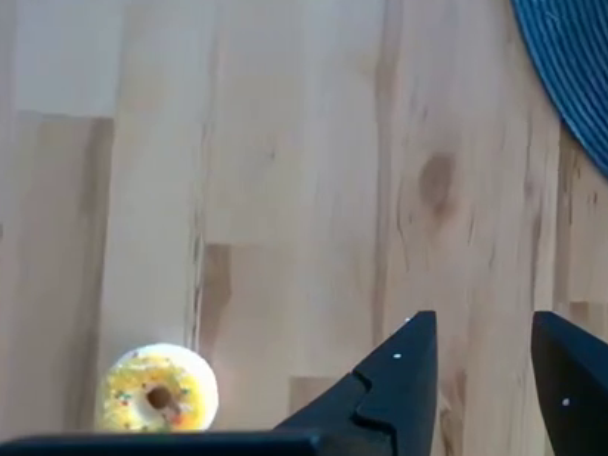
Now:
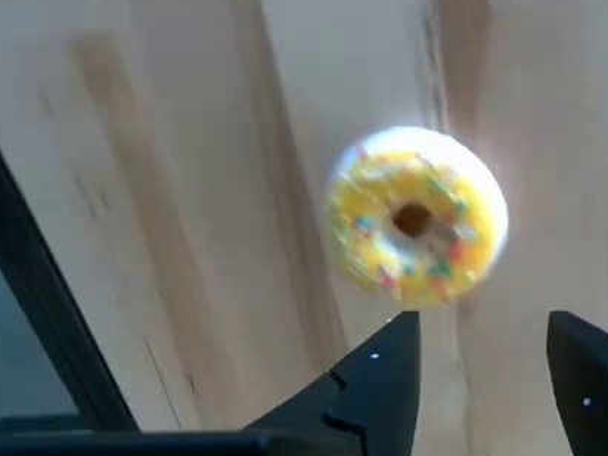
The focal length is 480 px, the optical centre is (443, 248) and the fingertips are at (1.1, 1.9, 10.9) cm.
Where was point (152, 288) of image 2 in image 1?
out of view
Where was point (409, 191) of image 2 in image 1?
[158, 379]
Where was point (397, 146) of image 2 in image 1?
[157, 353]
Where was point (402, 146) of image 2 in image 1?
[160, 354]
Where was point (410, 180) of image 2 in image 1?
[160, 373]
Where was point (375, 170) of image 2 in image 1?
[139, 364]
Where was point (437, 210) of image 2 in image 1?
[173, 392]
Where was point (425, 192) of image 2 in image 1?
[168, 381]
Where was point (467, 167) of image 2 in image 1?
[196, 370]
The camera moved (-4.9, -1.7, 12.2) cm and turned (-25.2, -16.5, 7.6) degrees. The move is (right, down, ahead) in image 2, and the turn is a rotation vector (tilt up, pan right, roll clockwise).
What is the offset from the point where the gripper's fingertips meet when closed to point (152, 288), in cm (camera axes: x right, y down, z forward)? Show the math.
In image 1: out of view, so can't triangulate
Depth: about 16.3 cm
Right of the camera = (x - centre x) * depth / focal length = (152 - 443) * 16.3 / 480 = -9.9 cm
Down from the camera = (y - centre y) * depth / focal length = (288 - 248) * 16.3 / 480 = 1.4 cm
Offset = (right, down, depth) - fingertips = (-9.9, 1.4, 16.3) - (1.1, 1.9, 10.9) = (-11.0, -0.5, 5.4) cm
Would closing now pinch that exact spot? no
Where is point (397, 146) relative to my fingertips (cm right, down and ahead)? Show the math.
In image 1: (157, 353)
Lens distortion: small
Corrected for the turn = (157, 353) rotated by (25.2, 16.5, -7.6) degrees = (324, 162)
Disparity in x = 324 - 397 = -73 px
Pixels from centre = 324 - 443 = -119 px
Depth = (focal length * move right - pixels from centre * move ahead) / disparity = (480 * (-4.9) - (-119) * 12.2) / (-73) = (-2352 - (-1451.8)) / (-73) = -900.2 / (-73) = 12.3 cm
Right of the camera = (x - centre x) * depth / focal length = (397 - 443) * 12.3 / 480 = -1.2 cm
Down from the camera = (y - centre y) * depth / focal length = (146 - 248) * 12.3 / 480 = -2.6 cm
Offset = (right, down, depth) - fingertips = (-1.2, -2.6, 12.3) - (1.1, 1.9, 10.9) = (-2.3, -4.5, 1.4) cm
Would closing now pinch that exact spot? no
